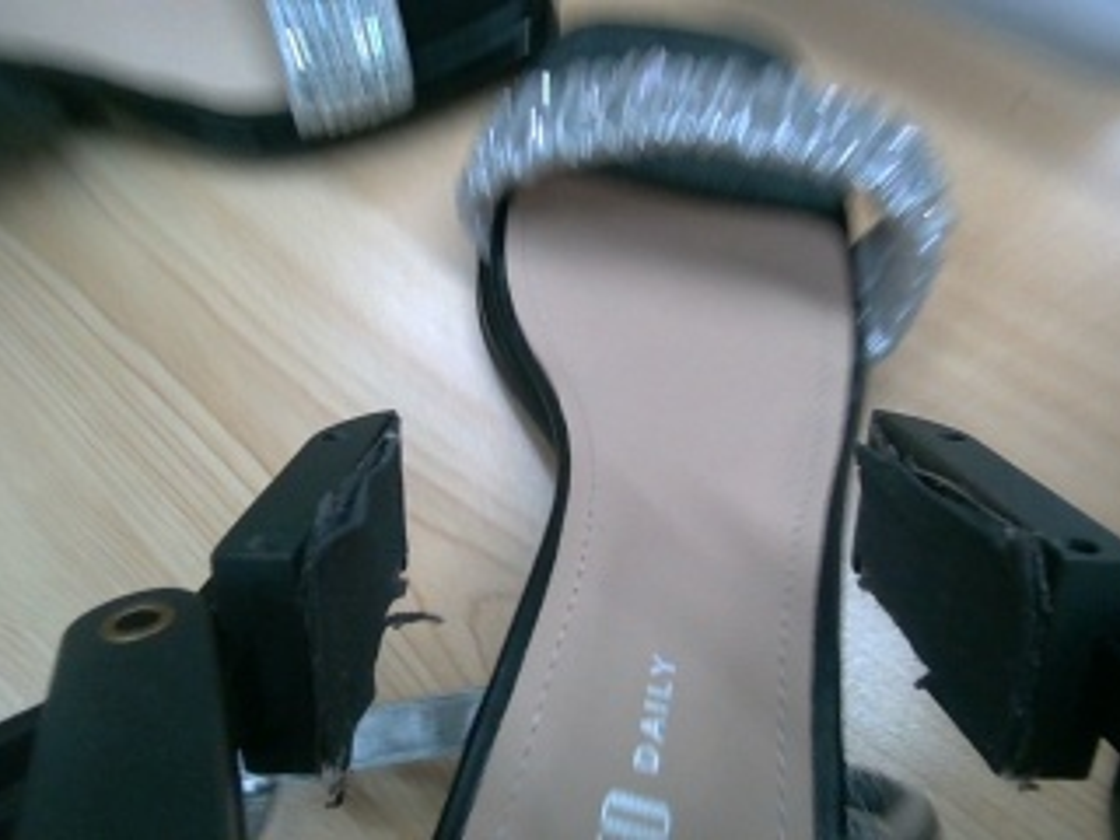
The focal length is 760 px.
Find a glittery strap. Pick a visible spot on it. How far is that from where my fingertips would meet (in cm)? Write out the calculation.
Where the fingertips would meet: at (625, 462), depth ≈ 11.2 cm
Glittery strap: at (341, 40), depth ≈ 18.0 cm
Forward = object depth - fingertip depth = 18.0 - 11.2 = 6.8 cm
Right of the fingertips ≈ -6.2 cm
Down from the fingertips ≈ -9.6 cm
Total distance = √(forward² + right² + down²) = √(6.8² + (-6.2)² + (-9.6)²) = 13.3 cm
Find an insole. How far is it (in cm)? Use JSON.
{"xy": [677, 288], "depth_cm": 16.3}
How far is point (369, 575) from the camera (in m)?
0.084
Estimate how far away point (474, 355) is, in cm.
17.8
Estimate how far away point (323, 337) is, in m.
0.183
